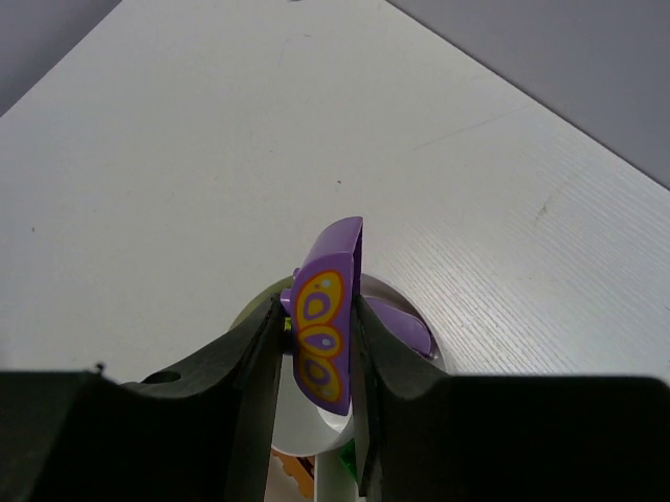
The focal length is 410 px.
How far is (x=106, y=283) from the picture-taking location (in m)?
0.443

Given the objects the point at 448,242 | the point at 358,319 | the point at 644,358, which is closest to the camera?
the point at 358,319

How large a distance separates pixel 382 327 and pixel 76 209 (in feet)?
1.697

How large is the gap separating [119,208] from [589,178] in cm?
47.3

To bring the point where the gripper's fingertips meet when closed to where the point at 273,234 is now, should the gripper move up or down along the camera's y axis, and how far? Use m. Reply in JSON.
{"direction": "up", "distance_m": 0.038}

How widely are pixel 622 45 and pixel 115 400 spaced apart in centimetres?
35.4

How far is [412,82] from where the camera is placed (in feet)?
1.277

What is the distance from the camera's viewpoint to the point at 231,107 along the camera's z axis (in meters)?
0.461

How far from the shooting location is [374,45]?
0.419 m

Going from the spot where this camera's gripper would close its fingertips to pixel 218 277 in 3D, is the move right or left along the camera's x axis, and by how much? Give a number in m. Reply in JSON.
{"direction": "left", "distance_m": 0.107}

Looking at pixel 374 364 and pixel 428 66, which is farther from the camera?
pixel 428 66

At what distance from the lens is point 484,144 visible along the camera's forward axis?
0.346 meters

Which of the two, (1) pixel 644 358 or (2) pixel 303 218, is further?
(2) pixel 303 218

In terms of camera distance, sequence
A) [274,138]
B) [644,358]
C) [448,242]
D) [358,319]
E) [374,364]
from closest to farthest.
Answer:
[374,364], [358,319], [644,358], [448,242], [274,138]

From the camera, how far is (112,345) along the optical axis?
1.359ft

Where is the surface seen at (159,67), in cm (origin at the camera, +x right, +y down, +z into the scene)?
(-22.9, -24.8, 53.1)

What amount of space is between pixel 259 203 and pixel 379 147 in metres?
0.129

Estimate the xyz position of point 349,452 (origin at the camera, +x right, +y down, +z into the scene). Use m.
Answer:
(0.007, 0.105, 0.220)

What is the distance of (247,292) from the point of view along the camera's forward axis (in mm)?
379

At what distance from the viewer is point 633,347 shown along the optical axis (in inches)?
10.52

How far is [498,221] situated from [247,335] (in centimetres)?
27.2

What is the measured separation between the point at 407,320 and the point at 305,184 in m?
0.217

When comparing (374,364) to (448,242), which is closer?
(374,364)

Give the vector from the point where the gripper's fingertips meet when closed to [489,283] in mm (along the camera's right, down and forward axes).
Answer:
(123, 4, 160)

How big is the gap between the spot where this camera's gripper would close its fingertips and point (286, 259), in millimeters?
230

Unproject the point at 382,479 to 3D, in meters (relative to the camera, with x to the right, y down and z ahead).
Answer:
(0.008, 0.037, 0.068)

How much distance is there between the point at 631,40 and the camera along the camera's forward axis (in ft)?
0.878
